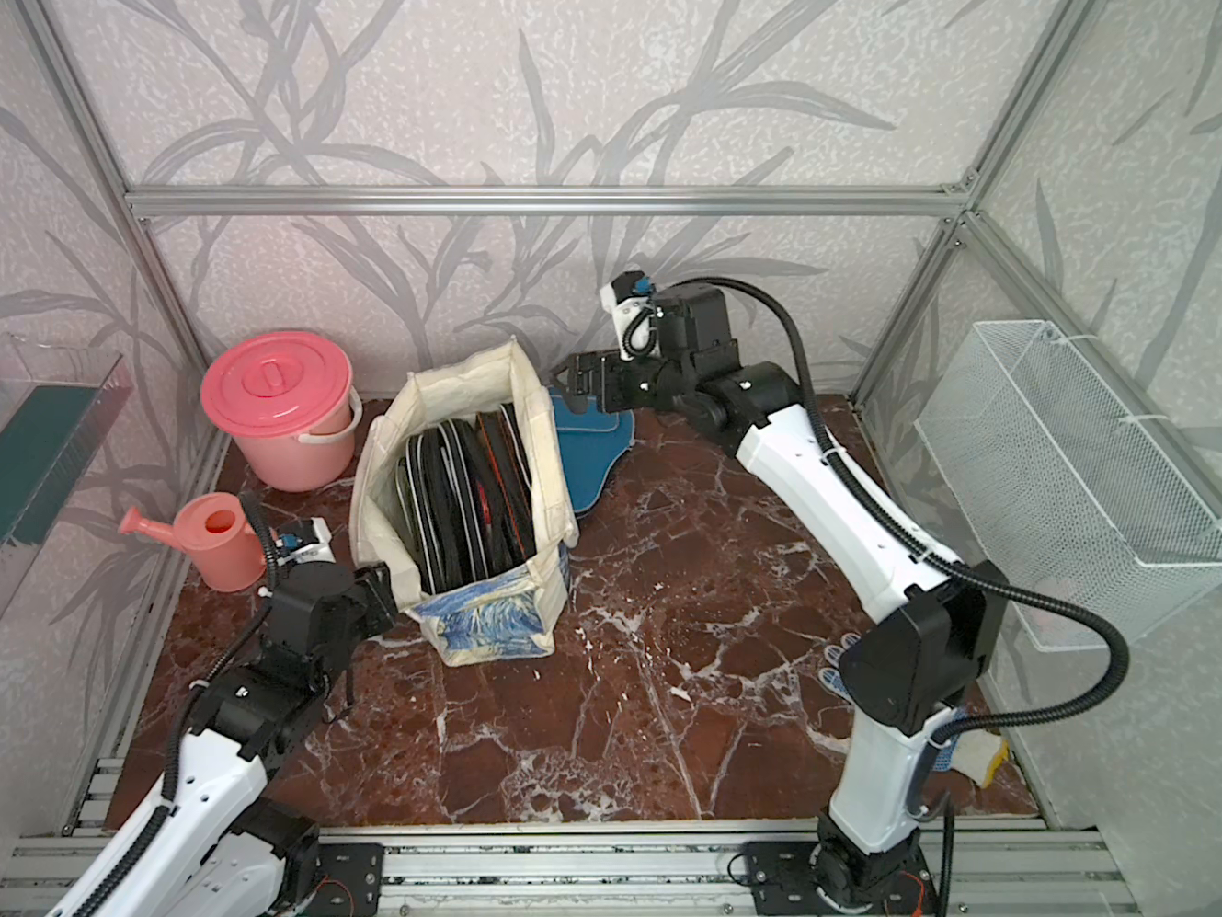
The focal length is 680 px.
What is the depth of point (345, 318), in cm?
114.3
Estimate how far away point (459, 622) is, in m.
0.82
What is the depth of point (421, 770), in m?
0.83
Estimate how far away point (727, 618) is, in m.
0.96
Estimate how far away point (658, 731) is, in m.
0.86
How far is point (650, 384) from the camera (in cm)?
69.5
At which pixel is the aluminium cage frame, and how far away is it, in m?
(206, 413), 0.964 m
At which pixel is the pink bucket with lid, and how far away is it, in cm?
(291, 403), 97.4 cm
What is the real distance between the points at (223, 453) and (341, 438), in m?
0.29
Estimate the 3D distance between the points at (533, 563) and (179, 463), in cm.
73.8
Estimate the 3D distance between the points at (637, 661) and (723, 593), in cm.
17.1
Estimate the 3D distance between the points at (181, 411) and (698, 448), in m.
0.88
